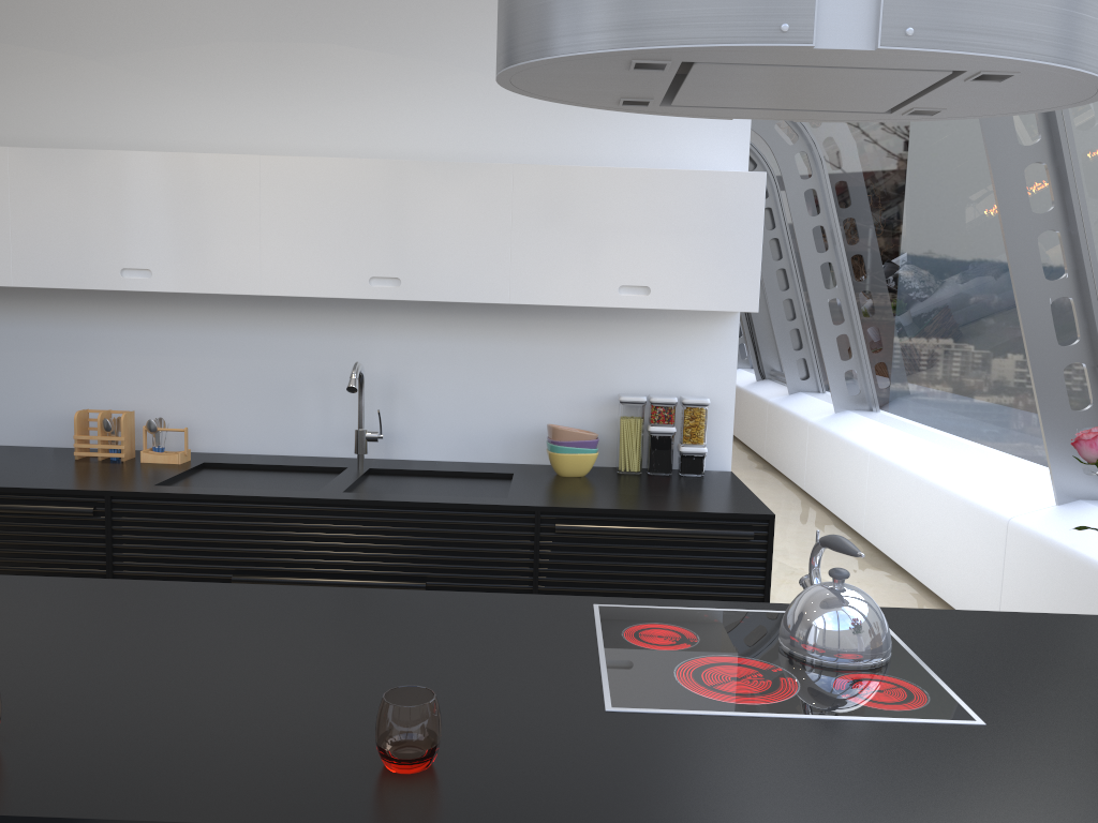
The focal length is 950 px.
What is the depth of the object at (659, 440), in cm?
384.6
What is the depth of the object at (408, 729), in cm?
139.4
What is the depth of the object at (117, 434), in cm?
373.3
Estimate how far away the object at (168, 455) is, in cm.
374.3
